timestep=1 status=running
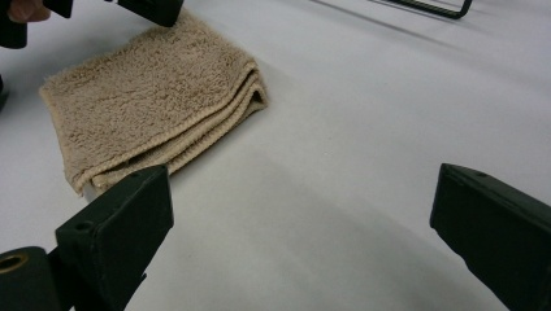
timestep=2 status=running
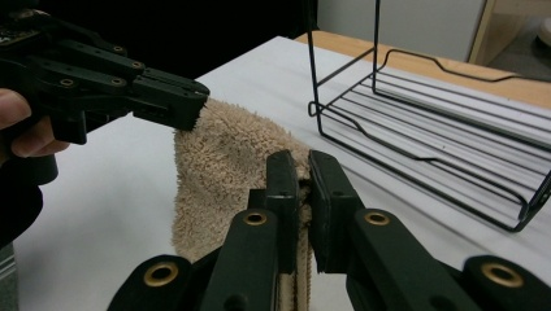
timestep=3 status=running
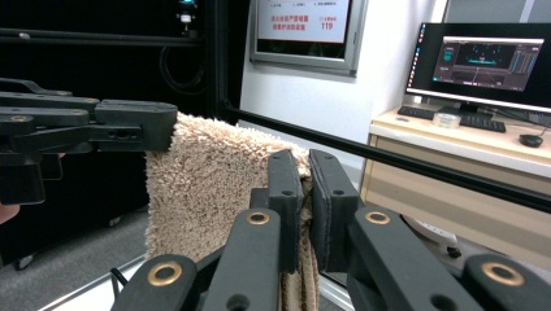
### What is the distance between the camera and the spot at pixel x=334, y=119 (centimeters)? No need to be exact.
134 cm

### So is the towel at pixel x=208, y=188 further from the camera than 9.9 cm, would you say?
yes

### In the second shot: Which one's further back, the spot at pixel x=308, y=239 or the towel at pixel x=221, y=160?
the towel at pixel x=221, y=160

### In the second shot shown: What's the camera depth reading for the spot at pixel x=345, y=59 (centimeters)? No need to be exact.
46 cm

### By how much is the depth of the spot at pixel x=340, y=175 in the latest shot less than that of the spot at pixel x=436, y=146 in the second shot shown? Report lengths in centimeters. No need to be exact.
20 cm

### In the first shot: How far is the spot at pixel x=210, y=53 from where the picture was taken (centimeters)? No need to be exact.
19 cm

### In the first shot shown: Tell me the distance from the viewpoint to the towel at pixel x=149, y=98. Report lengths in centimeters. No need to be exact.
18 cm

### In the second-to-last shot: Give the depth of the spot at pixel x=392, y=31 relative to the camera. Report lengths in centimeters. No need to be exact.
142 cm

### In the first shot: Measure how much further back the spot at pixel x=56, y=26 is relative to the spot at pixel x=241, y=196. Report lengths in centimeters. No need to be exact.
15 cm

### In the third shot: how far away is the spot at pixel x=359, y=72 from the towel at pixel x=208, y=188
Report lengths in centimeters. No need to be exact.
118 cm

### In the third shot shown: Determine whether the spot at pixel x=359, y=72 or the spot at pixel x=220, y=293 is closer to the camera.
the spot at pixel x=220, y=293

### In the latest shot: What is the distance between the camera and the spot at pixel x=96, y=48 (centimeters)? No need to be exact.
109 cm

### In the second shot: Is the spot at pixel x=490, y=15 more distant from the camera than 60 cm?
yes

